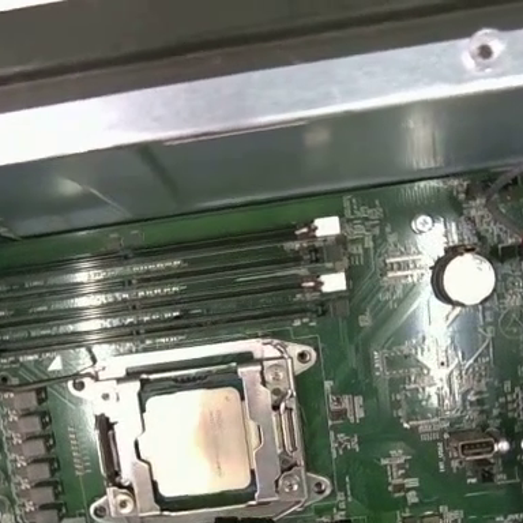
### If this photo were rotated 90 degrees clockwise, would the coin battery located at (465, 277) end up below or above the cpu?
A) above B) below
B

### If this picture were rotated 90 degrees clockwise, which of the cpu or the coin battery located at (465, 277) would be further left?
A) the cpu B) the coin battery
A

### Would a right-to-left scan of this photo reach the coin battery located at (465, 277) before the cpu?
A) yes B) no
A

